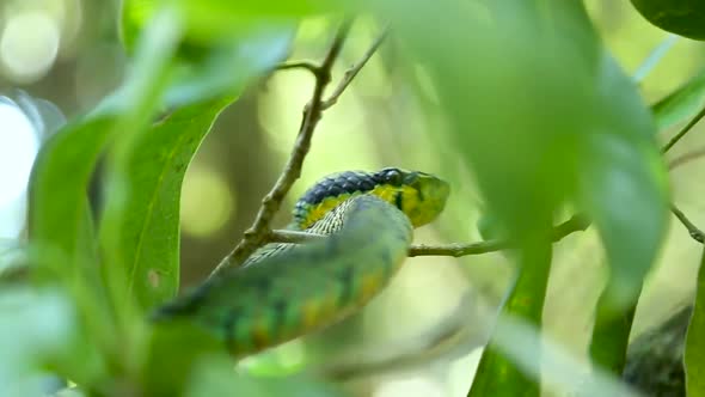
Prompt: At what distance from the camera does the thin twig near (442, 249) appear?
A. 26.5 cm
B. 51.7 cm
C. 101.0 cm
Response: B. 51.7 cm

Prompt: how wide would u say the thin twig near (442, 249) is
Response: 0.3 cm

